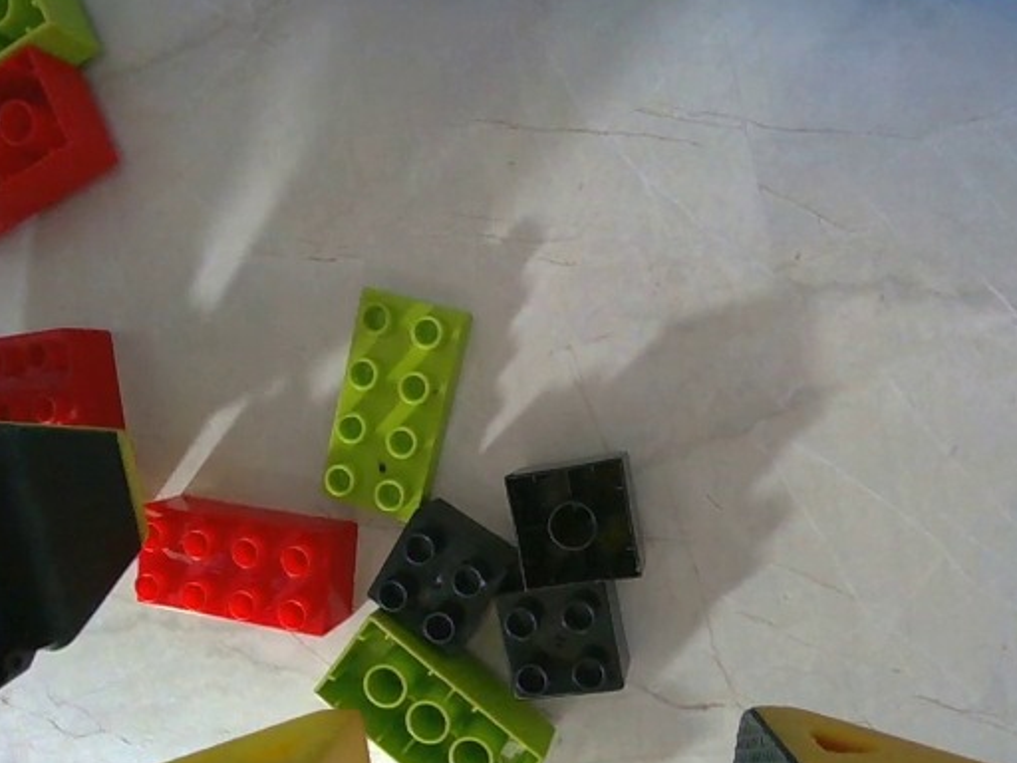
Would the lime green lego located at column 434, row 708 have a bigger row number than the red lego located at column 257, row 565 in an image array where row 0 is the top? Yes
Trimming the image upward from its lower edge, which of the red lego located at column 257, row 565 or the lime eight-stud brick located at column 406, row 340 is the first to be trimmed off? The red lego
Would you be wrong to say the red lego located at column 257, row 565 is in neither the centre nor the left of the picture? Yes
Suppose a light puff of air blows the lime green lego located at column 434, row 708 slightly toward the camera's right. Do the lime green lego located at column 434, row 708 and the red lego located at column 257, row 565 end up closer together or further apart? Further apart
